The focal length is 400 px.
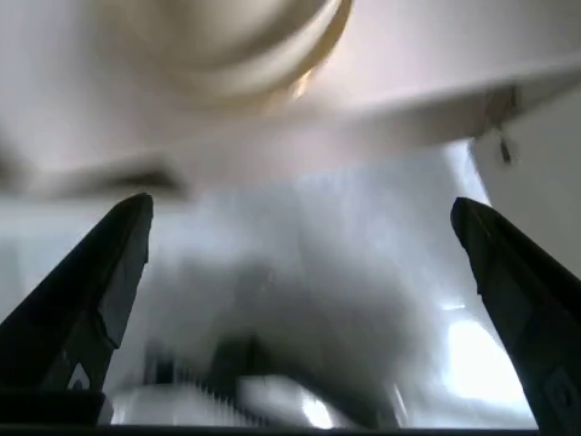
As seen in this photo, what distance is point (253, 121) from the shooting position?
0.840 feet

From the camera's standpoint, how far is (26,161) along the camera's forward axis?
0.276m

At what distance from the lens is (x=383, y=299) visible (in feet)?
2.183

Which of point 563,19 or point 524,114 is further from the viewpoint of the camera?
point 524,114

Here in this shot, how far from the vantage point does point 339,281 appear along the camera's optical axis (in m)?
0.677

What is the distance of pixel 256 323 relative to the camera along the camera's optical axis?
701mm

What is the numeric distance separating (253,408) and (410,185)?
16.33 inches

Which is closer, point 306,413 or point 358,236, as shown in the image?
point 306,413

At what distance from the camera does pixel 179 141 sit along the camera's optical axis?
0.261 m

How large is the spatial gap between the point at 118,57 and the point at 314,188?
17.75 inches

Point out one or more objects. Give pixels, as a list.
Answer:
- bowls (222, 42)

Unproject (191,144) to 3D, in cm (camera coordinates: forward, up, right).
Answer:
(26.2, 4.9, -6.6)

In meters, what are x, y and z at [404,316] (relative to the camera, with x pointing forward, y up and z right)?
(0.661, -0.163, 0.188)

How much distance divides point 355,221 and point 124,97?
0.469m

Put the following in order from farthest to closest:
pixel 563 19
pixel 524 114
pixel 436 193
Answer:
1. pixel 436 193
2. pixel 524 114
3. pixel 563 19

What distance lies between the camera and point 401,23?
0.774 feet

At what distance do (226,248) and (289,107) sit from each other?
1.601 ft

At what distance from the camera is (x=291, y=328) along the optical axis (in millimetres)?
691
